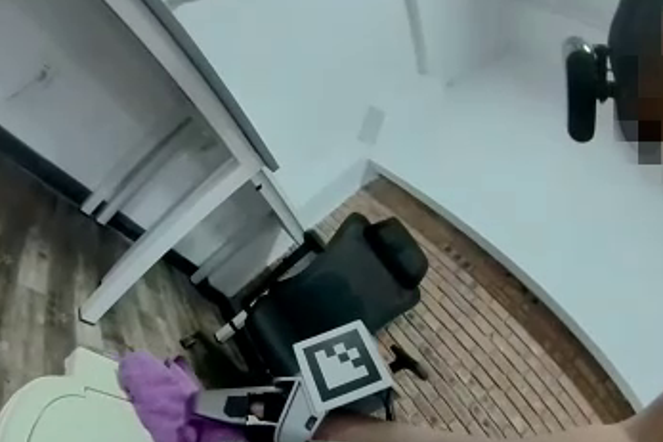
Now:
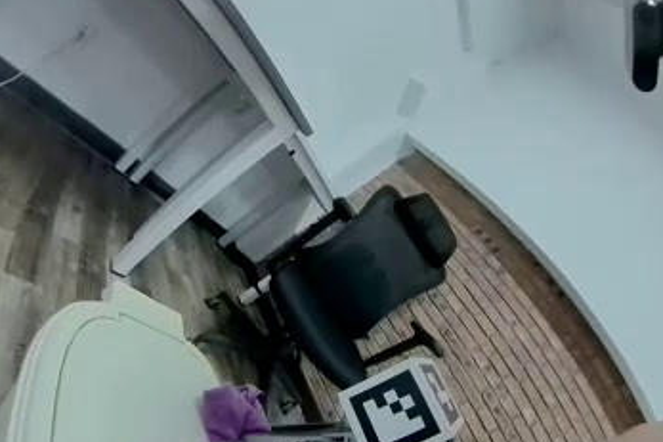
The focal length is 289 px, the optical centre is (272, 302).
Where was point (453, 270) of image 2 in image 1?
[427, 290]
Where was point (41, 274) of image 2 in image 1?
[6, 328]
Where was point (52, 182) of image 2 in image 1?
[16, 229]
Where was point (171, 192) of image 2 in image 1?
[139, 232]
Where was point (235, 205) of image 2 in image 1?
[206, 242]
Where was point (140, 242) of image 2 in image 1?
[110, 286]
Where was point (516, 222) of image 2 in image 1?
[484, 236]
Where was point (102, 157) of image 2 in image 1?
[67, 200]
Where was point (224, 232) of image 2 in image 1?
[196, 269]
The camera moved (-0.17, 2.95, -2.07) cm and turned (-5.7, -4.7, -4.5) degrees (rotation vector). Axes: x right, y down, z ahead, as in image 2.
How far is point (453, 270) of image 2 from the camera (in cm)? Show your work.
Same point in image 1: (427, 290)
Lens distortion: too large to triangulate
Estimated depth ≈ 133.5 cm
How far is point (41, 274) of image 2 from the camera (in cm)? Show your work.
Same point in image 1: (6, 328)
Lens distortion: too large to triangulate
Estimated depth ≈ 62.6 cm
